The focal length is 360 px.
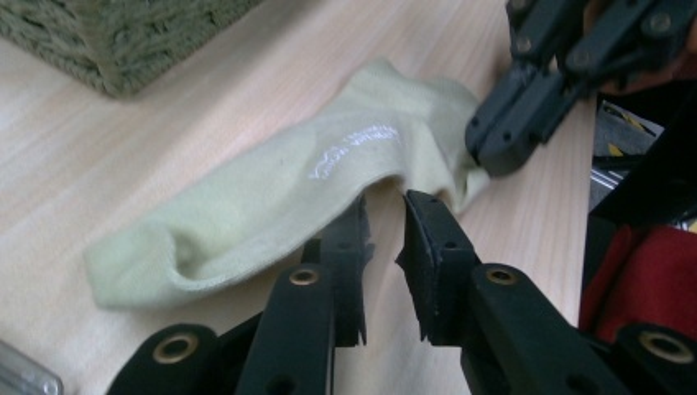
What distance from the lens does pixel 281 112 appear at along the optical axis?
0.158 m

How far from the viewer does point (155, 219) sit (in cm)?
9.9

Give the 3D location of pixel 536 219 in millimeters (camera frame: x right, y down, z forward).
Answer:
(87, 10, 164)

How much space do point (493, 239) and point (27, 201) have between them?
17.1cm

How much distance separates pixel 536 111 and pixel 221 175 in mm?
108

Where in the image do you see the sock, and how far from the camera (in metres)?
(272,198), 0.104 metres

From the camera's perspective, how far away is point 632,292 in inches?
8.20

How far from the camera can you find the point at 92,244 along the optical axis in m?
0.109

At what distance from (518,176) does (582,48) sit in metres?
0.066

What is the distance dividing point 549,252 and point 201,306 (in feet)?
0.465

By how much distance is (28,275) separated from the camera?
0.343ft

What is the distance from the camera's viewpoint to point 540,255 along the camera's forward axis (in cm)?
15.4

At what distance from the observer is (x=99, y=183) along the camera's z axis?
0.404ft

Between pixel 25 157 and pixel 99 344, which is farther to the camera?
pixel 25 157

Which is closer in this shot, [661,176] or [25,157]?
[25,157]

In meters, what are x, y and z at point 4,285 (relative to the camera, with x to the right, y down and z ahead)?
(-0.099, 0.025, 0.102)

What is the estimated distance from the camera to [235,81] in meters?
0.161

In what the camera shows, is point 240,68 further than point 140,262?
Yes
